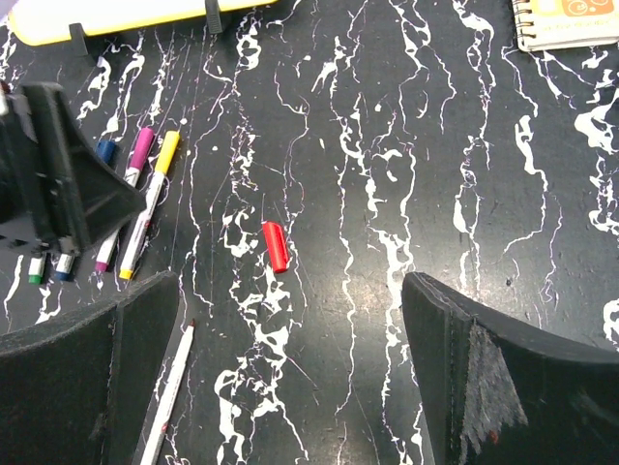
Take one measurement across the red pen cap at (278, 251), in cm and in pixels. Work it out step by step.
Real span: about 4.3 cm
Opposite edges: (270, 221), (283, 271)
Span in the image = sqrt((283 - 270)^2 + (271 - 221)^2) = 52 px
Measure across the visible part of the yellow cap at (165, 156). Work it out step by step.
Real span: about 4.2 cm
Opposite edges: (160, 172), (174, 130)
Span in the image = sqrt((174 - 160)^2 + (172 - 130)^2) = 44 px
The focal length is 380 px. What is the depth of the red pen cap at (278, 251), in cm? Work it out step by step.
Depth = focal length * real span / span in the image = 380 * 4.3 / 52 = 31.4 cm
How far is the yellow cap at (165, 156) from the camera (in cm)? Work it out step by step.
Depth = focal length * real span / span in the image = 380 * 4.2 / 44 = 36.3 cm
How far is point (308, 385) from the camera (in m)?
0.287
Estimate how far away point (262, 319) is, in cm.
30.7
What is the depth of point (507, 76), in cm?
32.6
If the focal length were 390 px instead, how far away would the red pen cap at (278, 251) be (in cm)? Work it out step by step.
Depth = focal length * real span / span in the image = 390 * 4.3 / 52 = 32.2 cm
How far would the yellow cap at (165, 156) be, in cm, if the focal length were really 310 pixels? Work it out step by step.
Depth = focal length * real span / span in the image = 310 * 4.2 / 44 = 29.6 cm
